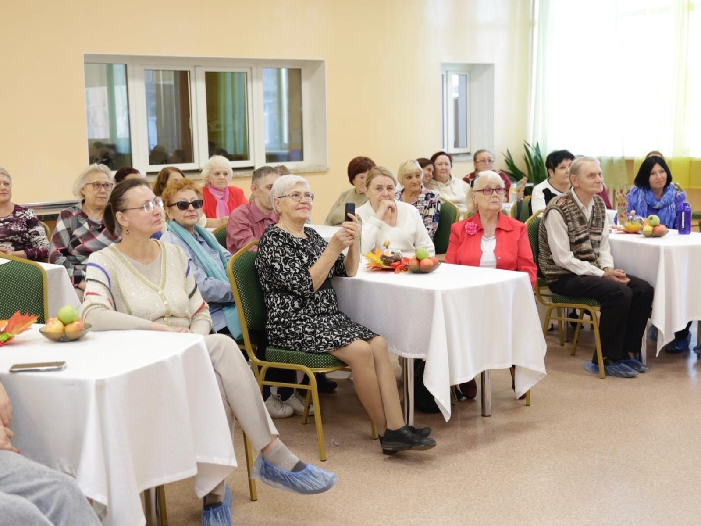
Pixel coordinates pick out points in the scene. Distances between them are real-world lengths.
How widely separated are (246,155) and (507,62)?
3.56 m

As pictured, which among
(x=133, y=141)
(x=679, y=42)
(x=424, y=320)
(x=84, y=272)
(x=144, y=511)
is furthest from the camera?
(x=679, y=42)

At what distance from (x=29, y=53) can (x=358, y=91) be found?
3278 mm

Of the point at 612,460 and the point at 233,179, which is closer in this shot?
the point at 612,460

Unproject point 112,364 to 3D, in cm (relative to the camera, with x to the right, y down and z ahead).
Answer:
(-68, 29, 241)

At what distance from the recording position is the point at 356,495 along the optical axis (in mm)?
3252

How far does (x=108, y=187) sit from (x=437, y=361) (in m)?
2.24

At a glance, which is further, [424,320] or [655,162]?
[655,162]

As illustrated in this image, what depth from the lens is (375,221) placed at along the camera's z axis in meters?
4.76

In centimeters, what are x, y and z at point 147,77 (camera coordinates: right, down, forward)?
(-177, -161, 736)

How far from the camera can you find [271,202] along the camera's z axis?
4.47m

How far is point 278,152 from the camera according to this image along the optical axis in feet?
27.4

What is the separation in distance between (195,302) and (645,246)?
9.37 ft

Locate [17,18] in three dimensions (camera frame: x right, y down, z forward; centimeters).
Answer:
(-248, -182, 630)

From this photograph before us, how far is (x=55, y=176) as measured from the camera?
6620mm

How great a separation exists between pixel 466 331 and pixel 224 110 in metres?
4.86

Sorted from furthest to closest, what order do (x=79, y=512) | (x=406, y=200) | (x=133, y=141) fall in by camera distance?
1. (x=133, y=141)
2. (x=406, y=200)
3. (x=79, y=512)

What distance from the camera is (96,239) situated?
15.2 ft

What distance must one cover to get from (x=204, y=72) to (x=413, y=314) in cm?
472

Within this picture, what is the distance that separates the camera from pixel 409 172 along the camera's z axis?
5553 millimetres

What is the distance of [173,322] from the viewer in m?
3.18

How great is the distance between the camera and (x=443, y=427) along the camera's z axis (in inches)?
158

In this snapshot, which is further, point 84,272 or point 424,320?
point 84,272
